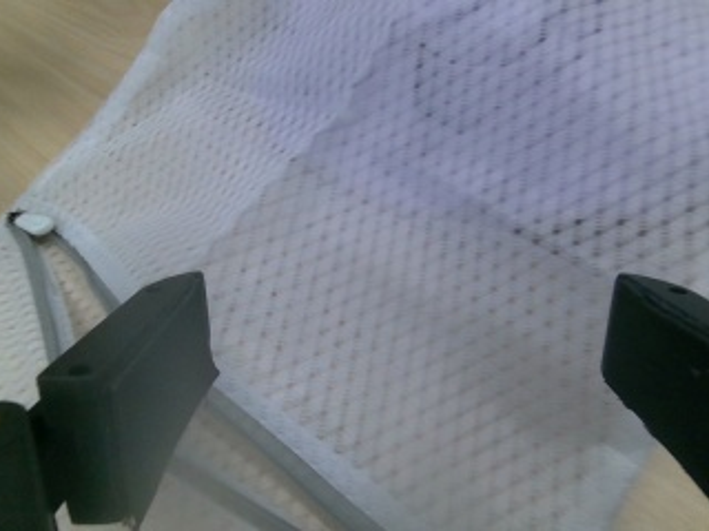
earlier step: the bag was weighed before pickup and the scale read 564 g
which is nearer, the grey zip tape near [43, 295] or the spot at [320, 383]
spot at [320, 383]

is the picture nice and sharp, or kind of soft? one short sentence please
it's a bit soft and blurry.

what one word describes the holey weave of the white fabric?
mesh

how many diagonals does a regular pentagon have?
five diagonals

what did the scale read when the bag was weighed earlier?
564 g

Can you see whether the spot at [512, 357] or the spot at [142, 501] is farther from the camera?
spot at [512, 357]

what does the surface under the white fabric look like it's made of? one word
wood

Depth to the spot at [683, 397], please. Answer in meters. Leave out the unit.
0.071

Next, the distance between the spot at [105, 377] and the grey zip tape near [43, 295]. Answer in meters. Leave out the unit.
0.186

